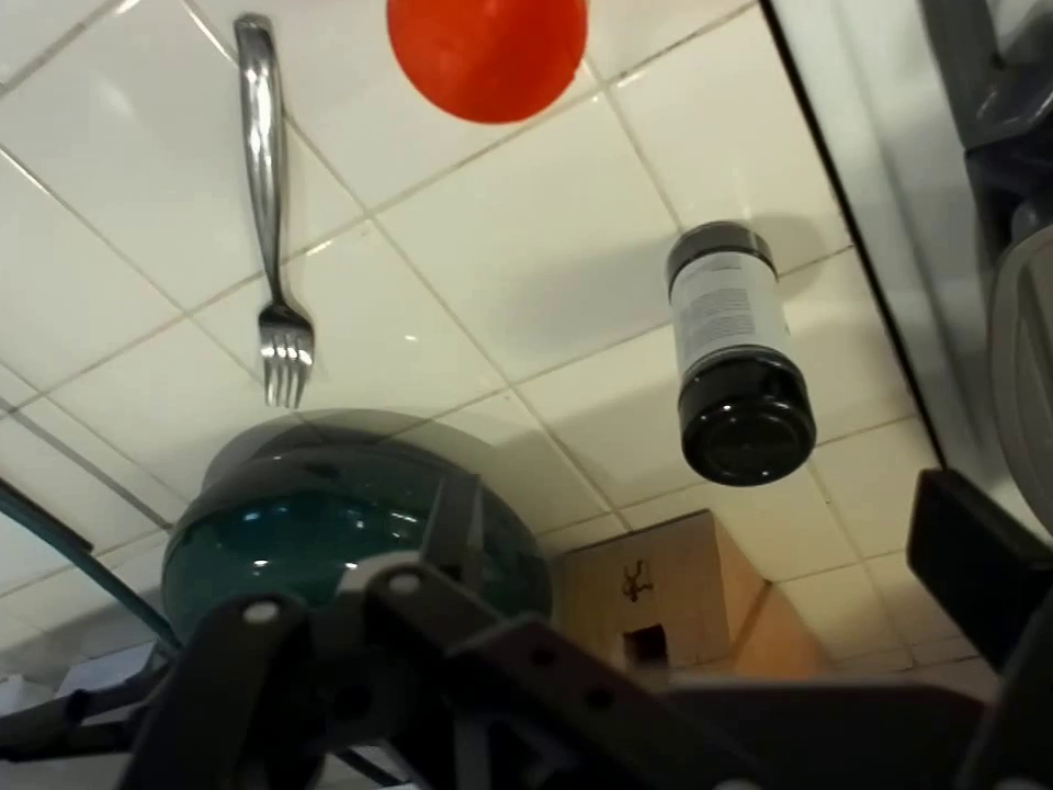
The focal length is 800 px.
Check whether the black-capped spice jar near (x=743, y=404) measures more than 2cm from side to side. Yes.
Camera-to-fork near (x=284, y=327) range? Around 37.6cm.
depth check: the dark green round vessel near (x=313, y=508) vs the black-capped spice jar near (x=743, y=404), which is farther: The dark green round vessel.
